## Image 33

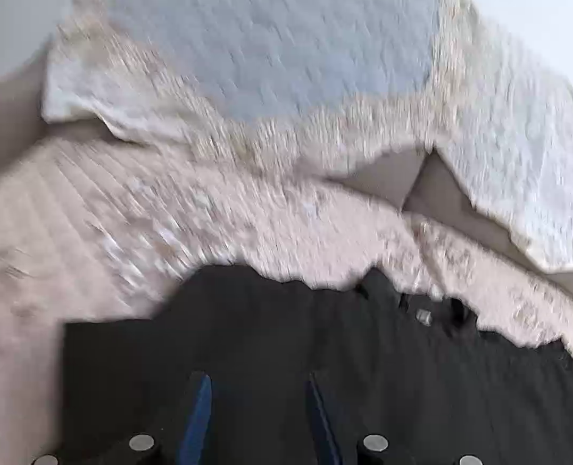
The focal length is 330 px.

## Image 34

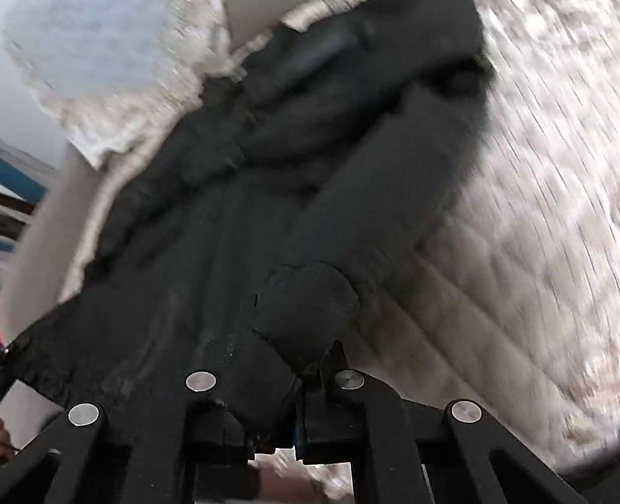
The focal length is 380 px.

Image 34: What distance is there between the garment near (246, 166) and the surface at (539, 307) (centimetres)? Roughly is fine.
32
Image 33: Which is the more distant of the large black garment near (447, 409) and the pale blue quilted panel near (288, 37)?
pale blue quilted panel
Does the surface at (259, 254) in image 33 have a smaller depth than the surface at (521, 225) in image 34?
No
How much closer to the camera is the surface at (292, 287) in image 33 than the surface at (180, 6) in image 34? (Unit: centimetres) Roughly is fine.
24
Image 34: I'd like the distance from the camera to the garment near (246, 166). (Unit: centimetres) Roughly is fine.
39
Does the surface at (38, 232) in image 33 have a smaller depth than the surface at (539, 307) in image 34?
No
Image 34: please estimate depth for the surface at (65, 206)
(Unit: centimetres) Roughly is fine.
81
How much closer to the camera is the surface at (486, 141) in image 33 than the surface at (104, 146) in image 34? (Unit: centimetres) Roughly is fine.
24
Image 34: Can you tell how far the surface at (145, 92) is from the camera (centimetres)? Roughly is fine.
67
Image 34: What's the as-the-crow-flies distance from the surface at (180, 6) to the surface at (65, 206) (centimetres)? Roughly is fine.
58
